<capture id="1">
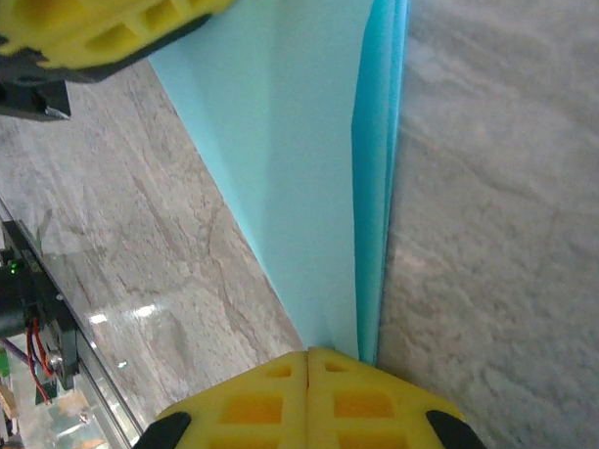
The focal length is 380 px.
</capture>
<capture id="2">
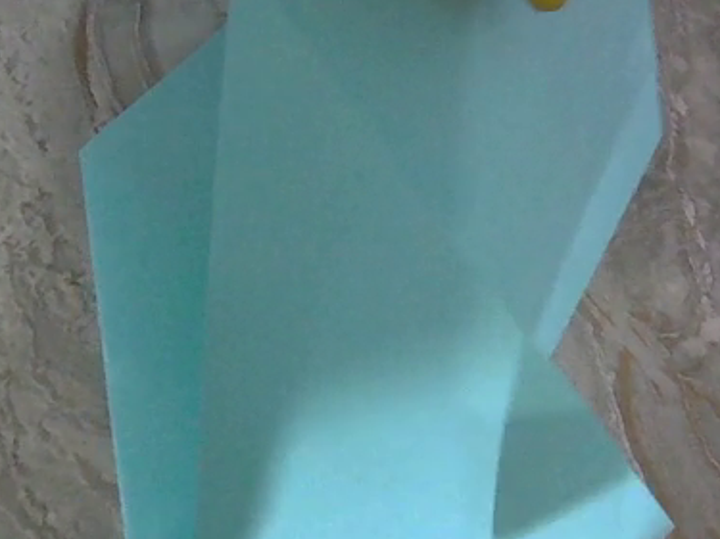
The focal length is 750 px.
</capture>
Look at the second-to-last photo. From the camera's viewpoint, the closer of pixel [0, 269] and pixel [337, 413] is pixel [337, 413].
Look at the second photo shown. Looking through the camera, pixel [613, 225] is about 17 cm away.
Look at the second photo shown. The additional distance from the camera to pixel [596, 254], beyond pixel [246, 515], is 7 cm.
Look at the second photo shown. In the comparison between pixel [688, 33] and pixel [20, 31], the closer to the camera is pixel [20, 31].
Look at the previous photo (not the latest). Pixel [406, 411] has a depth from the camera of 6 cm.
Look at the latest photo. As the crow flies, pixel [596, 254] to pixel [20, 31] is 13 cm.
